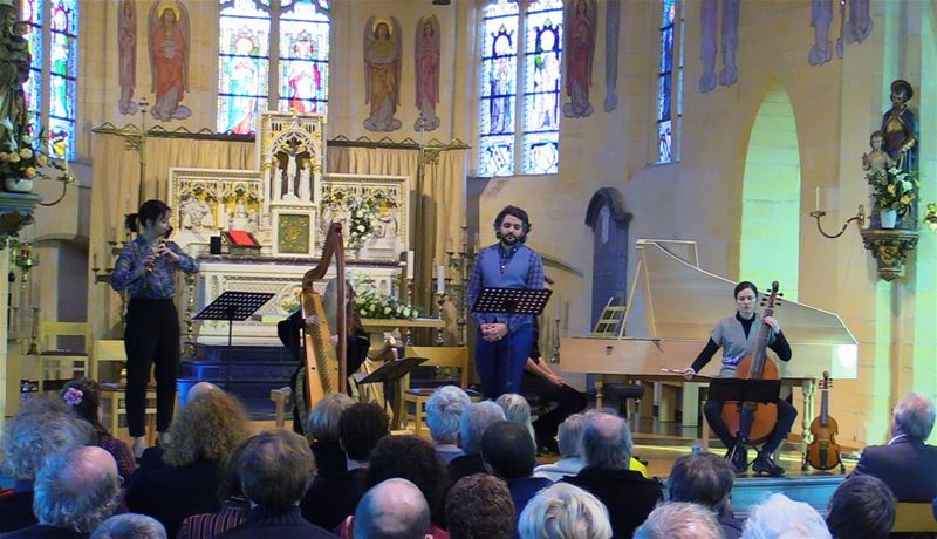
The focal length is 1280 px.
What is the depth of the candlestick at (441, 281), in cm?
1556.2
